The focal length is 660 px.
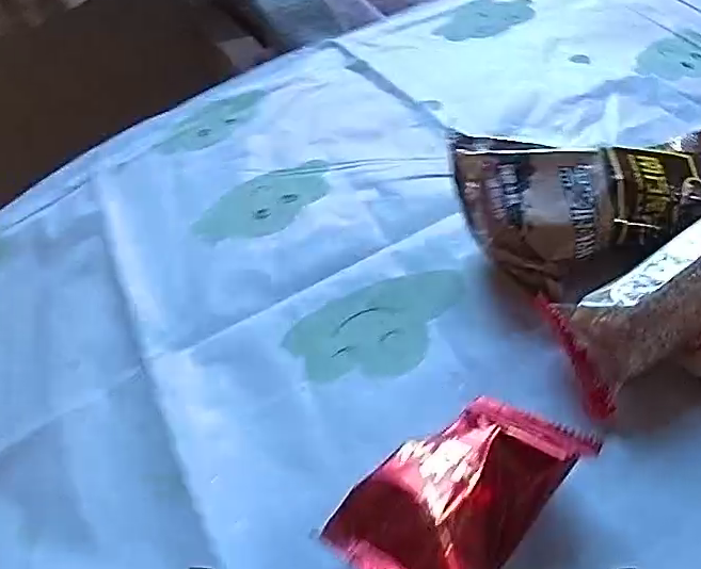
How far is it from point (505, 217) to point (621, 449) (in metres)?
0.089

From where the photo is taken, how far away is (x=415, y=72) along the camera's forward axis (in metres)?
0.355

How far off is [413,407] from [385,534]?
58 millimetres

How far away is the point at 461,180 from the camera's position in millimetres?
238

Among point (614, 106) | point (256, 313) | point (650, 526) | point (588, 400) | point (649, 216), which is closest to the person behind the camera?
point (650, 526)

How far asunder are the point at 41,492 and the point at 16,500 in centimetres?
1.3

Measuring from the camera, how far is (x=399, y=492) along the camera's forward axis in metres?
0.167

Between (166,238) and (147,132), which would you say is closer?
(166,238)

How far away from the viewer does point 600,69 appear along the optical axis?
32.6cm

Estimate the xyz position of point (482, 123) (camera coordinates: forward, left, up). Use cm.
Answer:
(31.0, -6.2, 8.0)

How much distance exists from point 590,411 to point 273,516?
0.106 metres

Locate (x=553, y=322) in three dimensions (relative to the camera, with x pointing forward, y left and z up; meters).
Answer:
(0.205, -0.065, -0.011)

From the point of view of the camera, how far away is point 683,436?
17.9 centimetres

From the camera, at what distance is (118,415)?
239 millimetres

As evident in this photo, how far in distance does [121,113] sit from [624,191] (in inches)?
48.48

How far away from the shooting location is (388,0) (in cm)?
61.1

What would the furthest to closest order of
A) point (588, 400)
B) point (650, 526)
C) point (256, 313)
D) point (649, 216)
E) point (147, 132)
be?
point (147, 132)
point (256, 313)
point (649, 216)
point (588, 400)
point (650, 526)

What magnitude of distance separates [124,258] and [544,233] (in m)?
0.193

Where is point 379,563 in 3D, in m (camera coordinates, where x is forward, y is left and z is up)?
(0.158, -0.007, -0.071)

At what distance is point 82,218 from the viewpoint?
338mm

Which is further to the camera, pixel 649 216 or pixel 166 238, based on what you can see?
pixel 166 238

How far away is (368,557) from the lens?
0.160 m

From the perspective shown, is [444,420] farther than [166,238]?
No
